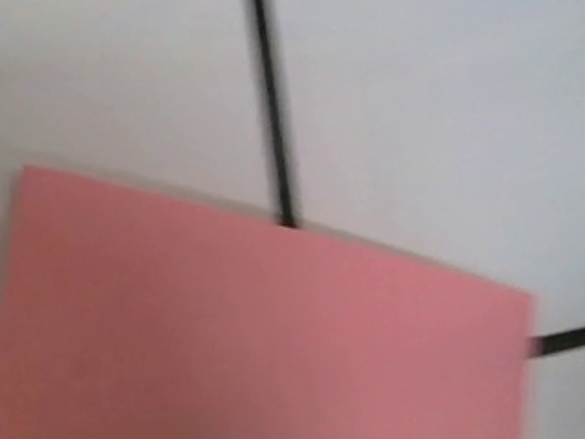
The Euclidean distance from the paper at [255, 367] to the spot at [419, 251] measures 0.037 m.
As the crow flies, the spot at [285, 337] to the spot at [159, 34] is 0.048 m.
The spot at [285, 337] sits 0.112 m from the camera.
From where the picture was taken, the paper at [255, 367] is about 0.109 m away.
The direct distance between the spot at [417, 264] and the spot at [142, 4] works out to 0.061 m.
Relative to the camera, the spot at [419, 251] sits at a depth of 0.128 m.
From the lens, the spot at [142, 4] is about 0.107 m away.
